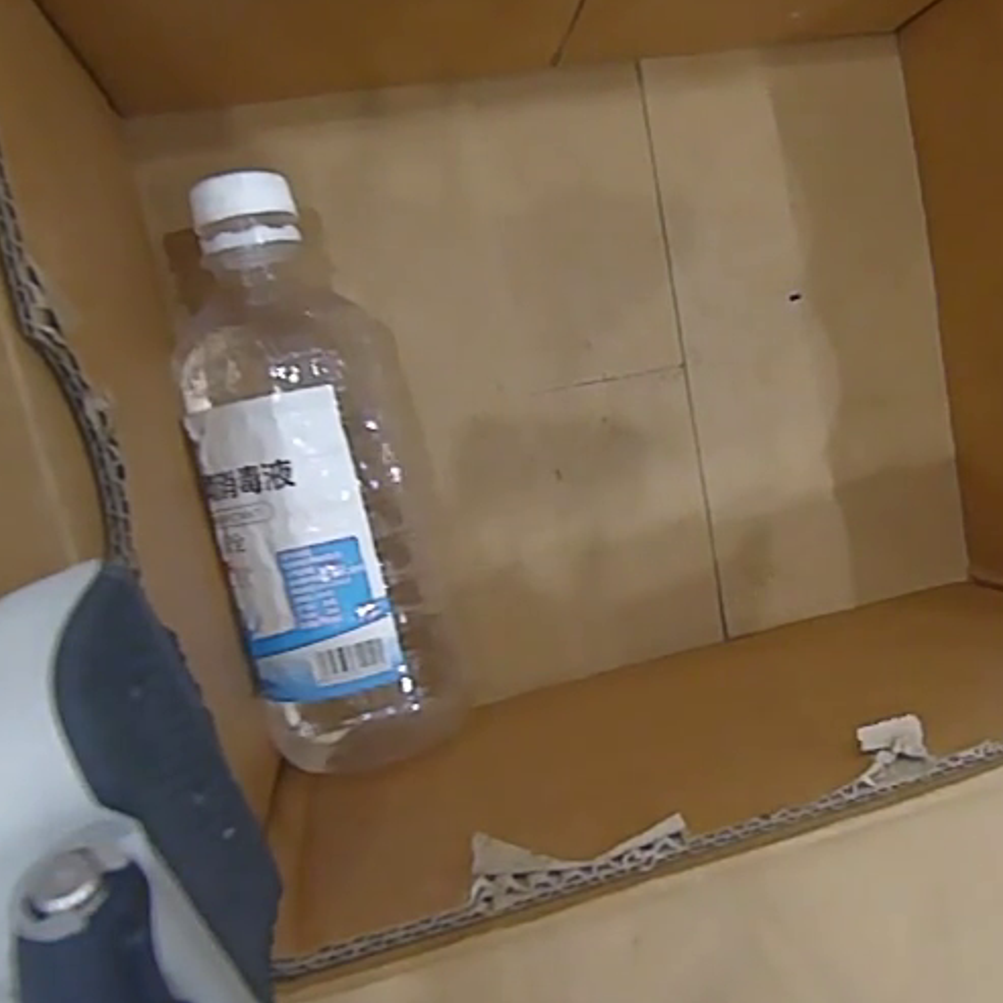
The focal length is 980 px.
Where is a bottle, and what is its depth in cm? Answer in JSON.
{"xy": [289, 385], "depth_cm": 28.8}
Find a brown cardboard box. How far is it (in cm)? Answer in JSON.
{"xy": [940, 198], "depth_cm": 37.7}
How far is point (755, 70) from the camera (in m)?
0.363
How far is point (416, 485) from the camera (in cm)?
33.7
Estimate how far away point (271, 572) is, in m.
0.291
